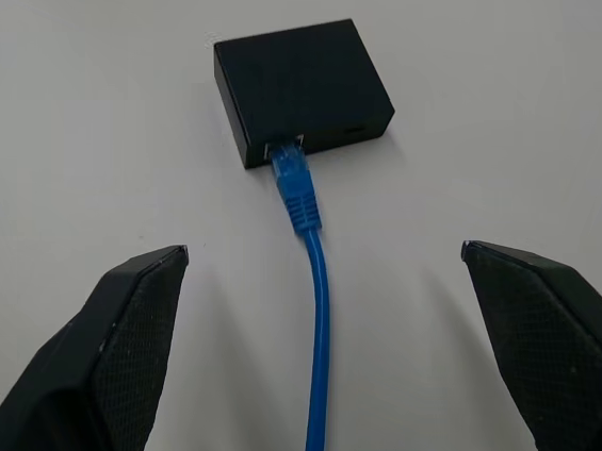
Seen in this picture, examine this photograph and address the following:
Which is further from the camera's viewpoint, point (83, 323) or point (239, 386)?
point (239, 386)

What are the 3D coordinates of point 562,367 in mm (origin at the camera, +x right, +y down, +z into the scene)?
(41, 23, 68)

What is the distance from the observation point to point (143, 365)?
0.235 feet

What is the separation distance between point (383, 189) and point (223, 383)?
8.6 cm

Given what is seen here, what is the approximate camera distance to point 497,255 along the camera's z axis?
89mm

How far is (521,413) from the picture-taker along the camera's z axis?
0.269ft

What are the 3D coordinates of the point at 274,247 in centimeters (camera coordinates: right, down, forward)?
(-0.9, 0.7, 14.2)

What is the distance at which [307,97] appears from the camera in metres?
0.145

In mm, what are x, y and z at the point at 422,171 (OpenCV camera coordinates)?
(46, -20, 160)

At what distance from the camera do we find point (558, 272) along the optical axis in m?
0.076

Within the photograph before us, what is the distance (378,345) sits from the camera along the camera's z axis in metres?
0.131

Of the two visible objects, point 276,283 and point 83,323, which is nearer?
point 83,323

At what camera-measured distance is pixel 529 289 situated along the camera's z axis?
0.077m

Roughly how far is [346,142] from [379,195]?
0.024 metres

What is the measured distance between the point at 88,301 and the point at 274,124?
0.089 meters

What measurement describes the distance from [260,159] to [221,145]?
0.058 feet

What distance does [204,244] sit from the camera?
138mm

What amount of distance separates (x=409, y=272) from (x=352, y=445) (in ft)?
0.184

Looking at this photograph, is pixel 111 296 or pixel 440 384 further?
pixel 440 384

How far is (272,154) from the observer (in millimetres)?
144
